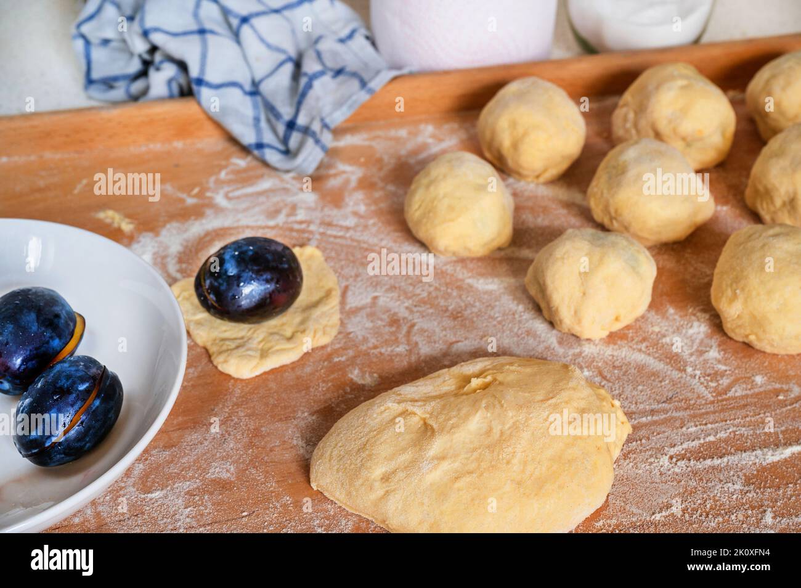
From the ball of dough near (475, 451) to the dark blue plum near (74, 408) it is 17.1cm.
The width of the dark blue plum near (74, 408) is 3.6cm.
A gripper closing on the whole plum on dough near (249, 280) needs an opening of about 4.2cm.
The camera sees the whole plum on dough near (249, 280) at a depth of 51.6cm.
The distance from the camera to the dark blue plum near (74, 408) is 42.6cm.
